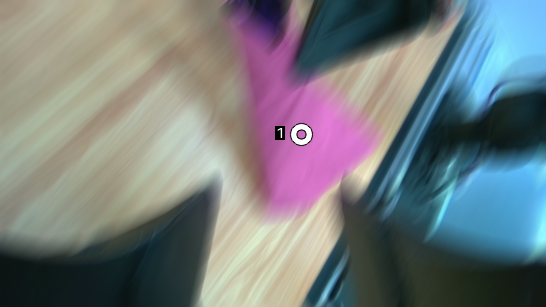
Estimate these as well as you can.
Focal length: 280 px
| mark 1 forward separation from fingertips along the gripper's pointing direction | 7.6 centimeters |
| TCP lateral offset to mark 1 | Right by 2.0 centimeters |
